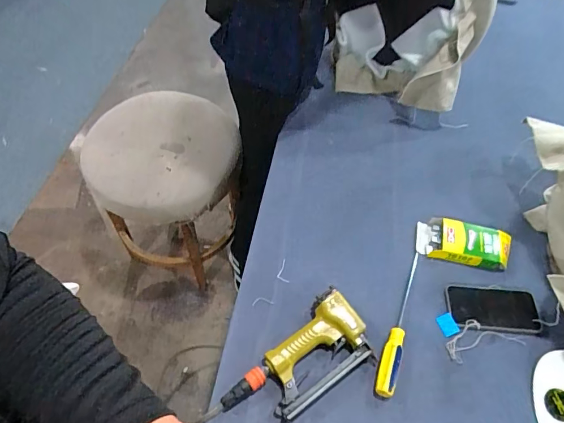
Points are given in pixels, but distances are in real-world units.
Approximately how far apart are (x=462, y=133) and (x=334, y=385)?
2.197 feet

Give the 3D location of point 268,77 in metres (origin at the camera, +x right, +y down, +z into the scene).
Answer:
(-0.034, -0.350, 1.079)

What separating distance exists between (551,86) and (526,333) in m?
0.704

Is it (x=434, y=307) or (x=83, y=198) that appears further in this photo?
(x=83, y=198)

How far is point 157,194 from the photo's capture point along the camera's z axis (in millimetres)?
1114

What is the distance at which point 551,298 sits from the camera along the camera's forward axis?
75.1 cm

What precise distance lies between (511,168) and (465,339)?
412mm

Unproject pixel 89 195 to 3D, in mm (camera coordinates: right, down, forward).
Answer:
(-850, -69, 1839)

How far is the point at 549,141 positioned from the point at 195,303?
4.165 ft

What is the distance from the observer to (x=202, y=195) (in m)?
1.145

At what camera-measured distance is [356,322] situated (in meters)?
0.696

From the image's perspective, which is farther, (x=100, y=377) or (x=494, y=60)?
(x=494, y=60)

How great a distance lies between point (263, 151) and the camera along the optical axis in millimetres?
1421

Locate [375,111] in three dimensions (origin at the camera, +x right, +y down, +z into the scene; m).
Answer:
(0.231, -0.247, 1.015)

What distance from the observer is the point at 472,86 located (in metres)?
1.108

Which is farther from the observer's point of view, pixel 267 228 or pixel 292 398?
pixel 267 228

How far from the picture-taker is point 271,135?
134.9 cm

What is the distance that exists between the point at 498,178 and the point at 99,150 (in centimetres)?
104.1

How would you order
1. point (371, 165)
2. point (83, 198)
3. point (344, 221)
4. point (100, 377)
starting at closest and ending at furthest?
point (100, 377) → point (344, 221) → point (371, 165) → point (83, 198)

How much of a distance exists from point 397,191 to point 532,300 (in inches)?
13.13

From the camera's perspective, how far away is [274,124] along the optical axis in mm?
1303

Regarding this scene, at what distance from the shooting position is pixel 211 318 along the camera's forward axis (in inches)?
60.55

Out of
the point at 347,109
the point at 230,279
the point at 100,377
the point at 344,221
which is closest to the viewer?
the point at 100,377
